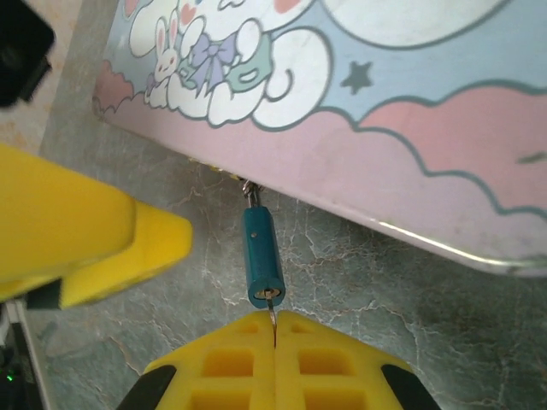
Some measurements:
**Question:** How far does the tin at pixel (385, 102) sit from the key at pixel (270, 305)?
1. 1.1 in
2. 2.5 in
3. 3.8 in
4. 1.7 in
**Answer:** 2. 2.5 in

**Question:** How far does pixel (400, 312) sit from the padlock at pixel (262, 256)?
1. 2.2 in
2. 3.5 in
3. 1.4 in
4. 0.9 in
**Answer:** 1. 2.2 in

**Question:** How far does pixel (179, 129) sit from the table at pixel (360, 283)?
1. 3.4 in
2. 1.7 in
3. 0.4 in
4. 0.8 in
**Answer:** 1. 3.4 in

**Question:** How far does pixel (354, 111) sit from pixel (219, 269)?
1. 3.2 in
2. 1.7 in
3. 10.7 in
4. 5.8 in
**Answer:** 4. 5.8 in

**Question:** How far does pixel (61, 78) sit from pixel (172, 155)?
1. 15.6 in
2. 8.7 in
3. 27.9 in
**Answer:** 1. 15.6 in

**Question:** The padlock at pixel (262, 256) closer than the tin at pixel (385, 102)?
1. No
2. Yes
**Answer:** 1. No

